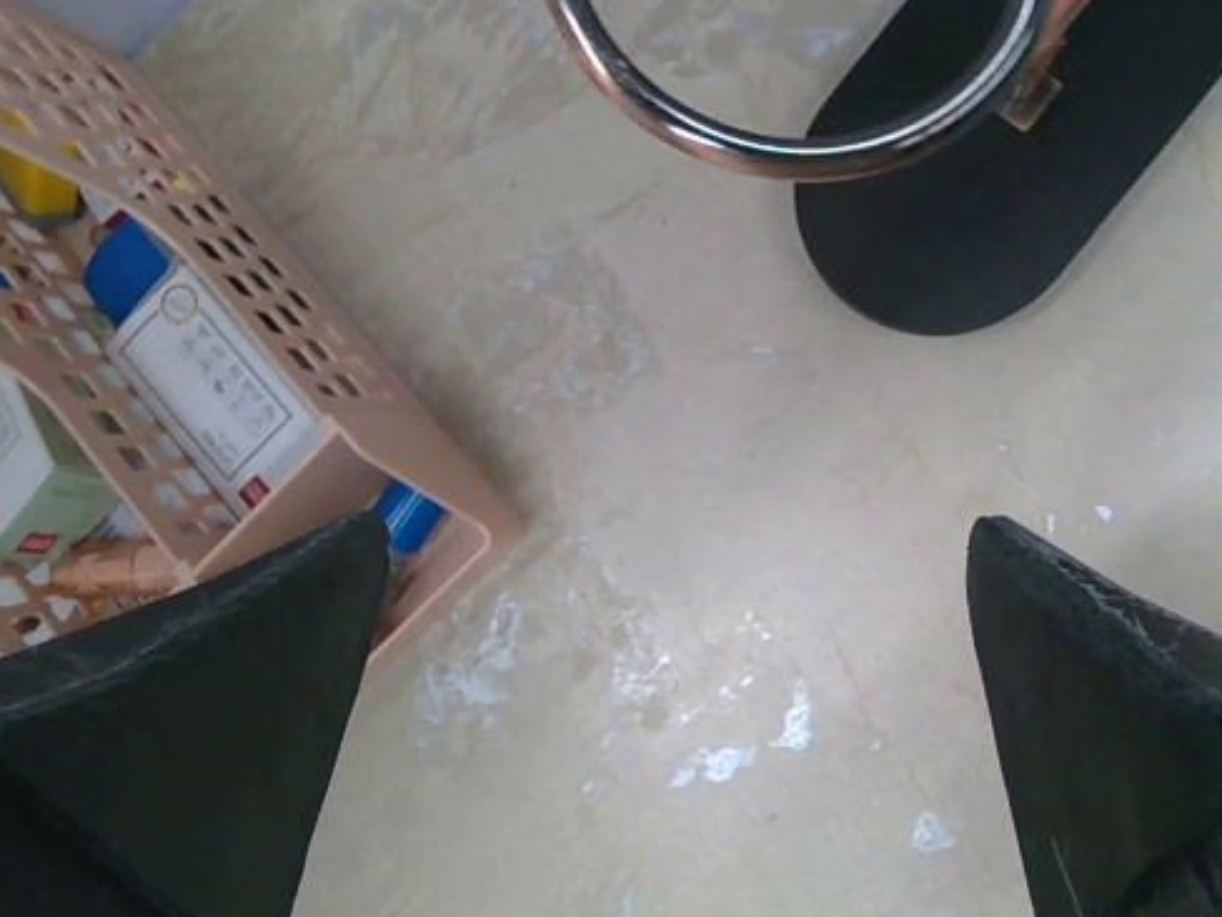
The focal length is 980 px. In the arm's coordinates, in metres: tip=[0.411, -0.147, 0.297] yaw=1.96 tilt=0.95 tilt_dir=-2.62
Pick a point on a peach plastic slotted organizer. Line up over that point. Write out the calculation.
Peach plastic slotted organizer: pixel (8, 78)
Spot straight below the gripper: (816, 502)
Gap right in the image ≈ -0.300 m
Gap up in the image ≈ 0.160 m
Image right, in the arm's axes = (cos(yaw), sin(yaw)) = (cos(1.96), sin(1.96)) = (-0.379, 0.925)
Image up, in the arm's axes = (-sin(yaw), cos(yaw)) = (-0.925, -0.379)
Move = gap right * image right + gap up * image up = -0.300 * (-0.379, 0.925) + 0.160 * (-0.925, -0.379) = (-0.034, -0.338) m
Goal = tip + move = (0.411, -0.147) + (-0.034, -0.338) = (0.377, -0.485) m
Length of the move = sqrt((-0.034)^2 + (-0.338)^2) = 0.340 m
Already lined up (within 0.02 m)? 0.340 >= 0.02, so no
